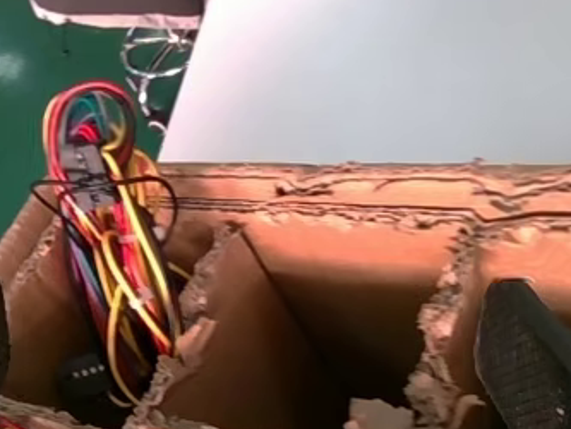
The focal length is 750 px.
The spot at pixel x=535, y=241 closer than the spot at pixel x=395, y=383? True or false? Answer: True.
Could you work out the distance between the spot at pixel x=162, y=256 and the spot at pixel x=244, y=287? Report lengths in millimeters. A rough figure will do. Answer: 40 mm.
Looking at this photo, what's the depth of the spot at pixel x=438, y=232? Report lengths in millimeters. A rough figure will do. Answer: 239 mm.
How far is the spot at pixel x=162, y=256 from me, looking through this camera? Report lengths in millimeters. A rough figure will do. Answer: 251 mm.
What depth would a depth sensor at the camera report for the spot at pixel x=552, y=30? Report lengths in millimeters. A rough figure will do. Answer: 652 mm.
Let me know the depth of the spot at pixel x=244, y=287. Report lengths in millimeters. A rough figure will do. Answer: 279 mm.
